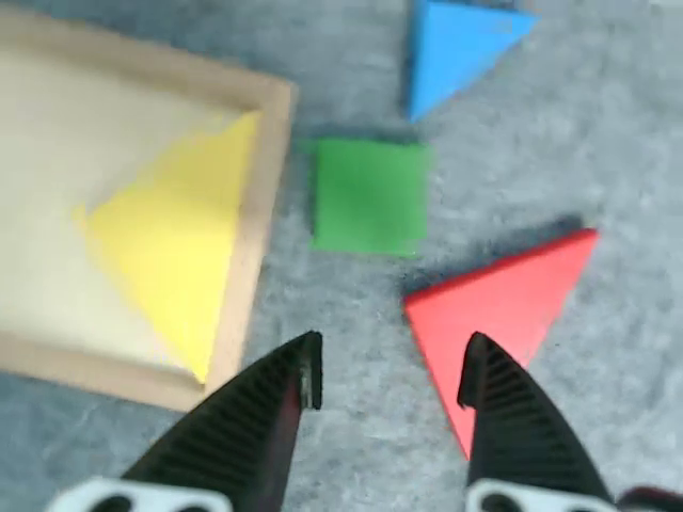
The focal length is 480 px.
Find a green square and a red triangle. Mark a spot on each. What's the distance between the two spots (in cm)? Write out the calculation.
Green square: at (370, 191), depth ≈ 15.2 cm
Red triangle: at (510, 299), depth ≈ 16.3 cm
Gap across the image ≈ 5.9 cm
Depth gap = 16.3 - 15.2 = 1.1 cm
Distance = √(gap across the image² + depth gap²) = √(5.9² + 1.1²) = 6.0 cm
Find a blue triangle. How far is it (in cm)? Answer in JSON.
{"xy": [461, 40], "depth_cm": 14.2}
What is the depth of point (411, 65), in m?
0.15
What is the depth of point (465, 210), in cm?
16.3
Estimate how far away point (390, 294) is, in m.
0.17
